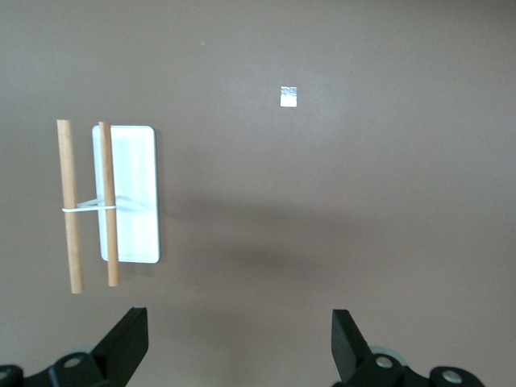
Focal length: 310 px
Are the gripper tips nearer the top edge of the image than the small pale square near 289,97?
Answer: No.
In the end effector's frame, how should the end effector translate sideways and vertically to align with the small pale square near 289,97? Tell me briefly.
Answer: You'd move 5.6 centimeters to the right and 19.1 centimeters up.
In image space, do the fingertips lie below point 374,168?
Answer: Yes.
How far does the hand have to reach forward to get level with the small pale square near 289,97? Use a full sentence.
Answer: The remaining forward travel before the fingers are even with the small pale square near 289,97 is 35.2 centimeters.
